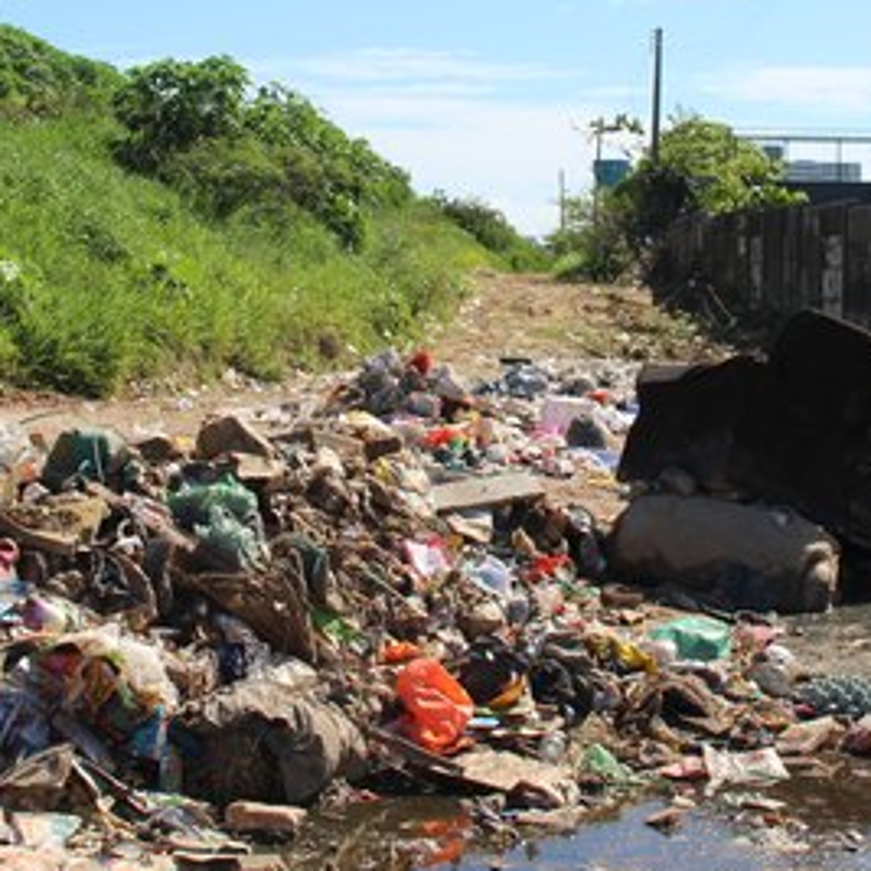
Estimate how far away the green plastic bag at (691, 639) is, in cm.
715.6
